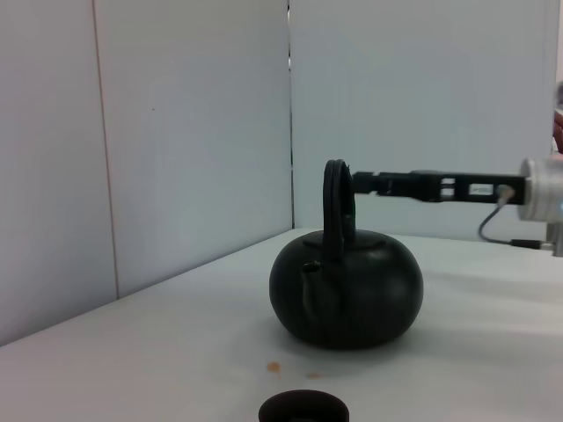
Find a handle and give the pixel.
(337, 198)
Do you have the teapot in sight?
yes
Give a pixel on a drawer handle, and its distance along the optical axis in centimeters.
The camera can't see the drawer handle from here.
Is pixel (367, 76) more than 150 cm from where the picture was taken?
no
